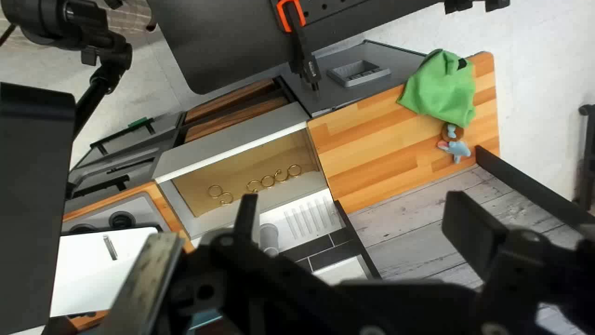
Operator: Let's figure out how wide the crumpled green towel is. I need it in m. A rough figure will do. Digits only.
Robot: 0.14
